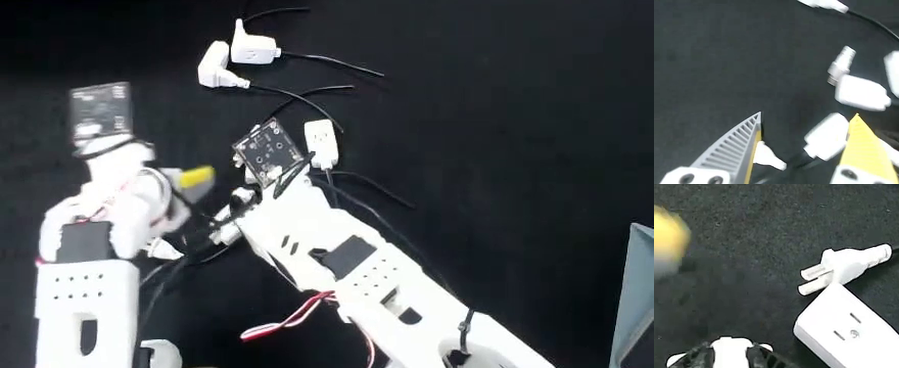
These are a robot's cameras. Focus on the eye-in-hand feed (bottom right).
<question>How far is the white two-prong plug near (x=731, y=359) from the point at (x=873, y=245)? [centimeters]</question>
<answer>12.6</answer>
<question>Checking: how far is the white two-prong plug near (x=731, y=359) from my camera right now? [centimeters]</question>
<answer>12.4</answer>
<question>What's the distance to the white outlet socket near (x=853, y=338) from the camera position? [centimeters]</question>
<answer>17.5</answer>
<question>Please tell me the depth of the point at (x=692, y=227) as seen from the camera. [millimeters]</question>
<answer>224</answer>
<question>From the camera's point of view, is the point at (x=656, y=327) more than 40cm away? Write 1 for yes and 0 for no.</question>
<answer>0</answer>
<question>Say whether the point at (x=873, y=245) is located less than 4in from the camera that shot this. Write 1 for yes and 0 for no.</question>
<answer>0</answer>
